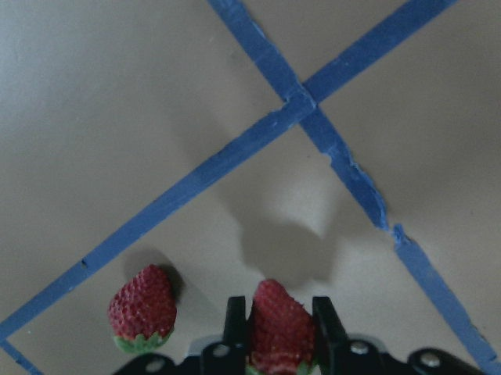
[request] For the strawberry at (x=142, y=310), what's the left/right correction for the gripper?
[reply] 6.1 cm left.
